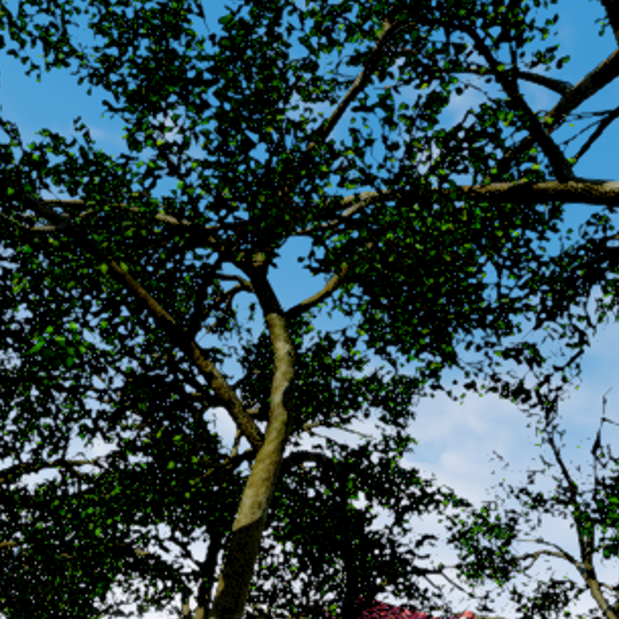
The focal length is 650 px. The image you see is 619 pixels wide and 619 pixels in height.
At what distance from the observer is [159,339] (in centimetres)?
2160

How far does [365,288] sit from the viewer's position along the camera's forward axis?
1637cm

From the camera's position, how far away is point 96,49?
16.3 meters

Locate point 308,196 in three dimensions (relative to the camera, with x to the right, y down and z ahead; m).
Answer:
(-0.10, -1.90, 11.38)

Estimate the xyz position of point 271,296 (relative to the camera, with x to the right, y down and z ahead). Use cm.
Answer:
(-99, -26, 1534)

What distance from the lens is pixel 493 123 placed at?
10.1 m

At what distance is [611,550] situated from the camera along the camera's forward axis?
17.5 metres

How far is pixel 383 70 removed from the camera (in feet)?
76.8

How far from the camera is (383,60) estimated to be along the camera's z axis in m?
23.0

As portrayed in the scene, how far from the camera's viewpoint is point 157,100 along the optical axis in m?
15.1

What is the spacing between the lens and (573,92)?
20.2 meters

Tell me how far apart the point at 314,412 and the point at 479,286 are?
7398 millimetres

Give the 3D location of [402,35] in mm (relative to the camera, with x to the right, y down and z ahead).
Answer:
(2704, -8435, 21300)
